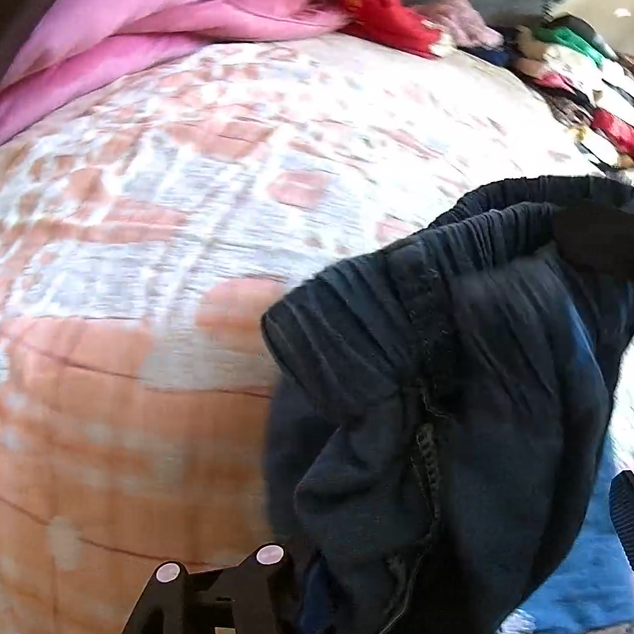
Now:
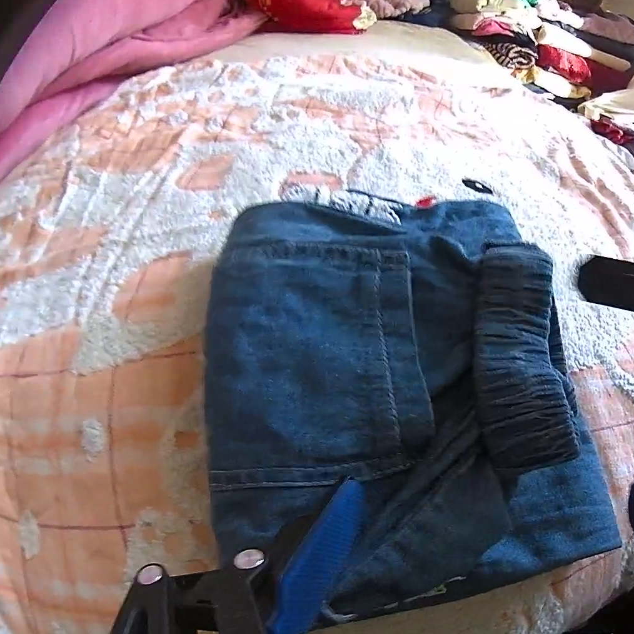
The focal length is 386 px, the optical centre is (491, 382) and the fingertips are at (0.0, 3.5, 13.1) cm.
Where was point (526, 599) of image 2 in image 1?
out of view
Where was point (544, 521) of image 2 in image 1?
[585, 595]
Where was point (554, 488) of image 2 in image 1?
[591, 568]
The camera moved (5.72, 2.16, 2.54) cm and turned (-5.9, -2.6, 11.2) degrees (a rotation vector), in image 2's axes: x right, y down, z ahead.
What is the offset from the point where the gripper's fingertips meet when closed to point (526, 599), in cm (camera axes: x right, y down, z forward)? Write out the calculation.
Match in image 1: out of view, so can't triangulate
Depth ≈ 17.5 cm
Right of the camera ≈ 1.8 cm
Down from the camera ≈ 11.2 cm
From the fingertips = (right, down, depth) − fingertips = (1.8, 11.2, 17.5) − (0.0, 3.5, 13.1) = (1.8, 7.7, 4.4) cm
If I closed now, would that point be between the fingertips? no
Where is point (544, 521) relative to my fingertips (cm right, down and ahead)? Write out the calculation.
Match in image 1: (585, 595)
Lens distortion: too large to triangulate
Depth ≈ 16.7 cm
Right of the camera ≈ 2.4 cm
Down from the camera ≈ 6.4 cm
From the fingertips = (right, down, depth) − fingertips = (2.4, 6.4, 16.7) − (0.0, 3.5, 13.1) = (2.4, 2.9, 3.6) cm
If I closed now, would that point be between the fingertips? no
